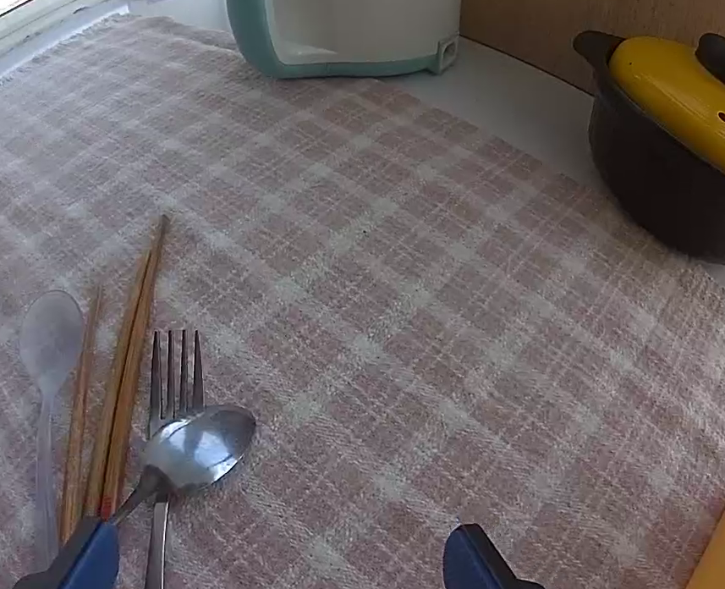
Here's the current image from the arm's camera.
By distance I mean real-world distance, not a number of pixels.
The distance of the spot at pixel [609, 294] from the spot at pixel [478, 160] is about 117 millimeters.
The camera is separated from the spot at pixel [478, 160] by 318 millimeters.
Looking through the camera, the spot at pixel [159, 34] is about 443 millimeters away.
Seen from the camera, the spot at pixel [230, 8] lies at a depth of 301 millimeters.
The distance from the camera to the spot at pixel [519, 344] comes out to 236 millimeters.
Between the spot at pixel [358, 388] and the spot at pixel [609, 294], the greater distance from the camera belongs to the spot at pixel [609, 294].
